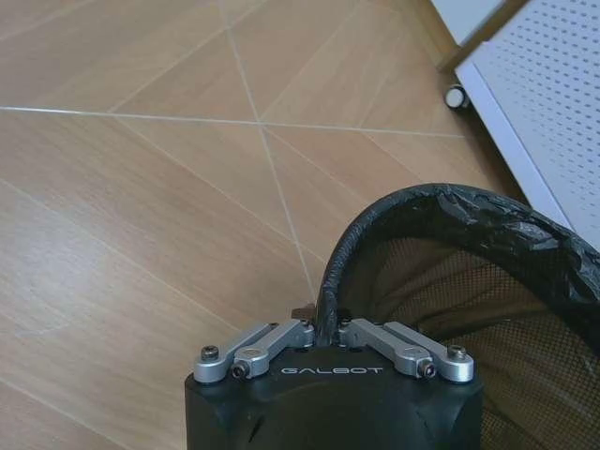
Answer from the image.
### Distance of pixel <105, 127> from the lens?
approximately 454 millimeters

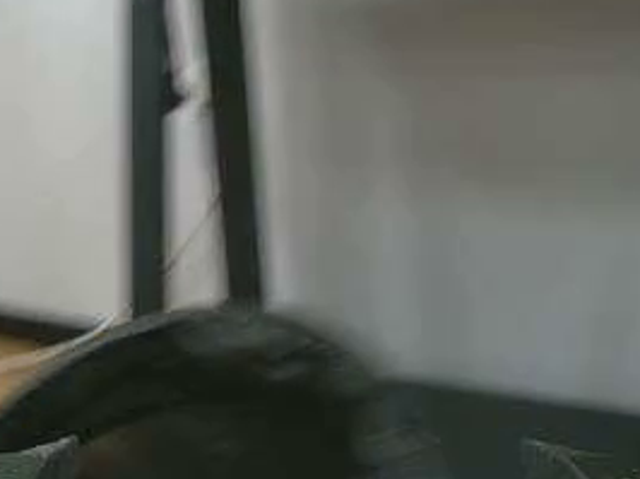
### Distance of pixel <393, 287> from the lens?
approximately 1110 millimeters

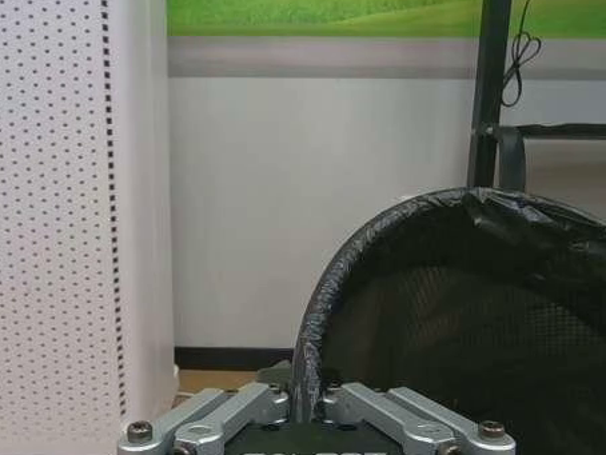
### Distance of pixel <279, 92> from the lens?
approximately 1176 millimeters

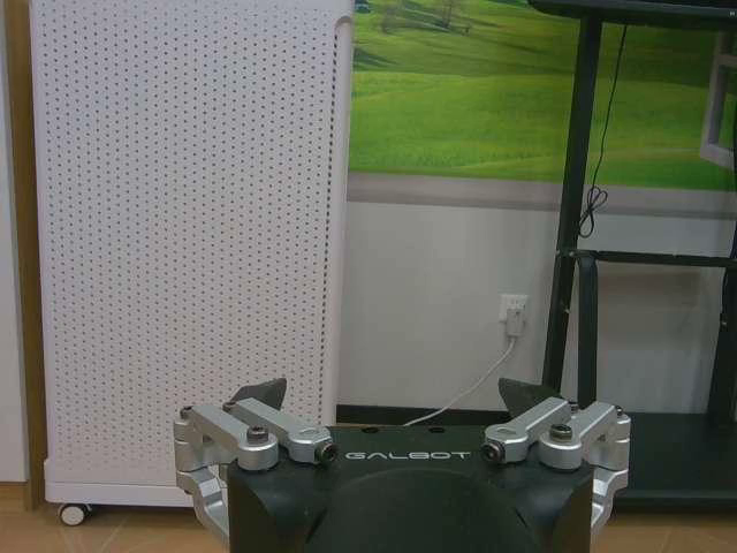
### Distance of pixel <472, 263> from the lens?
approximately 1375 millimeters

